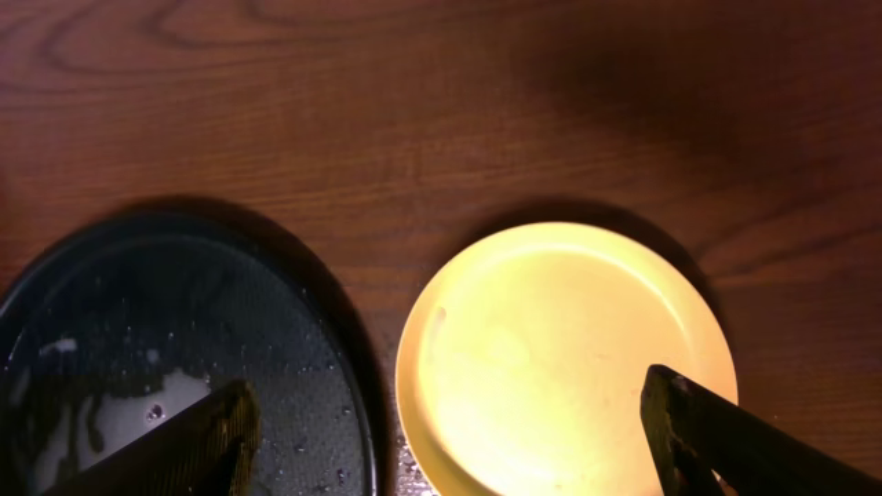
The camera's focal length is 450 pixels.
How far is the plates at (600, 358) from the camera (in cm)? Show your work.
Real size ≈ 19.1 cm
Edge pixels: (397, 358), (732, 358)
Size in pixels = 732 − 397 = 335 px
Depth = focal length × real size ÷ size in pixels = 450 × 19.1 ÷ 335 = 25.7 cm
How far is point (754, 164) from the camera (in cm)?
26.2
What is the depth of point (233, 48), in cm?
34.9
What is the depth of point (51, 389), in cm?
35.8
